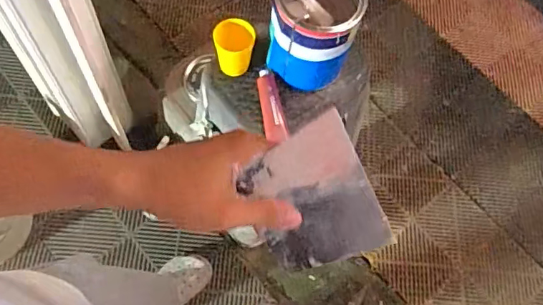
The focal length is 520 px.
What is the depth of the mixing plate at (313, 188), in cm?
42.3
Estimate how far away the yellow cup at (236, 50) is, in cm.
104.2
